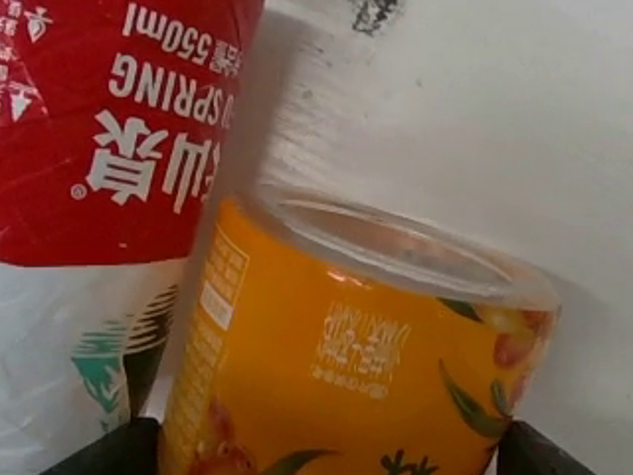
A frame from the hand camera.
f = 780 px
(1) Can you tell me the distance from the gripper's fingers to the bottle at pixel (44, 32)?
Solution: 8.4 cm
